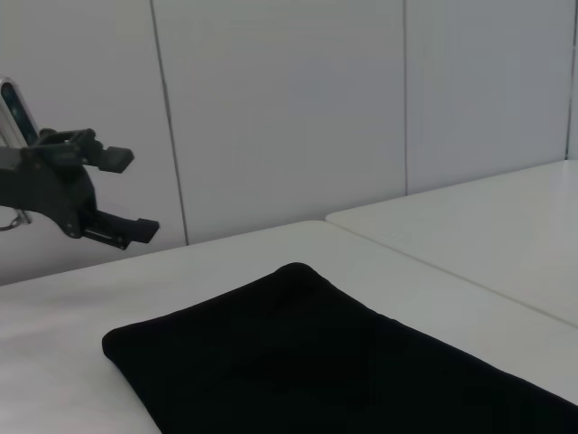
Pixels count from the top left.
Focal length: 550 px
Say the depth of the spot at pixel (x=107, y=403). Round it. approximately 0.42 m
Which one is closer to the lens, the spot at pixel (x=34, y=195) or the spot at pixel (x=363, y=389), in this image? the spot at pixel (x=363, y=389)
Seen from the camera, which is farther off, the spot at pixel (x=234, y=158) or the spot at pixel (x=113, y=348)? the spot at pixel (x=234, y=158)
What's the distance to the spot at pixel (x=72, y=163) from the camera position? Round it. approximately 0.46 m
